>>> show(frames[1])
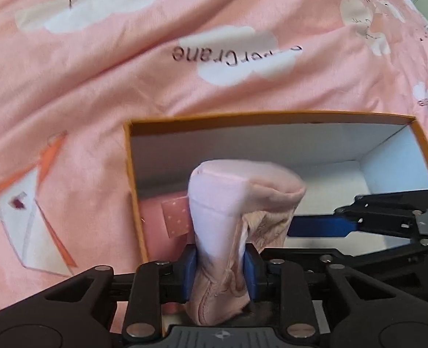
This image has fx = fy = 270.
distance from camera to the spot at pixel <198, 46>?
About 29.5 centimeters
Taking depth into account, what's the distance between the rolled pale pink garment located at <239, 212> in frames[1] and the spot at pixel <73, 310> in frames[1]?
About 7.8 centimeters
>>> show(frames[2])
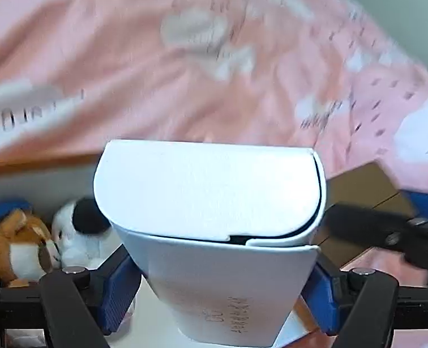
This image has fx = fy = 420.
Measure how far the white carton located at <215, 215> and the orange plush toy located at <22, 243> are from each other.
About 27.0 centimeters
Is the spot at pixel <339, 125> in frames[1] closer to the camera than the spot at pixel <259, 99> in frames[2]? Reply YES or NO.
YES
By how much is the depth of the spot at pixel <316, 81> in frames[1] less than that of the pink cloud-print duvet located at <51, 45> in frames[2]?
15.7 centimeters
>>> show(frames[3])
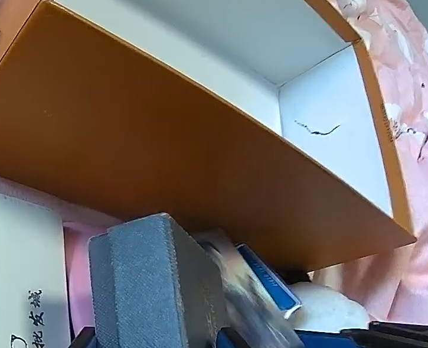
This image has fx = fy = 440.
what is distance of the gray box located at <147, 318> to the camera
About 13.1 centimeters
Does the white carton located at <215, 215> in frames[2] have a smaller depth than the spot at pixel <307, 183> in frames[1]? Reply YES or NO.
YES
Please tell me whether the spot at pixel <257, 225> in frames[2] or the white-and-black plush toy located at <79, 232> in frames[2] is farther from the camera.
The white-and-black plush toy located at <79, 232> in frames[2]
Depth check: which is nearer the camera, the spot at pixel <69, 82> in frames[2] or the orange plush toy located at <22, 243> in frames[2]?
The orange plush toy located at <22, 243> in frames[2]
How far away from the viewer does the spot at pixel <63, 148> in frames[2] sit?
About 44.7 centimeters
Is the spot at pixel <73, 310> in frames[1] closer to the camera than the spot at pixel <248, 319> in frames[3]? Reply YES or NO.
YES
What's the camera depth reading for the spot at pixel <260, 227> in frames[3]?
About 27.8 centimeters
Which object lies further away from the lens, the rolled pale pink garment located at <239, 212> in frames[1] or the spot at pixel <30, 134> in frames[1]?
The spot at pixel <30, 134> in frames[1]
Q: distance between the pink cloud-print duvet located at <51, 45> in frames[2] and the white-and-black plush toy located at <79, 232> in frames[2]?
About 28.4 centimeters
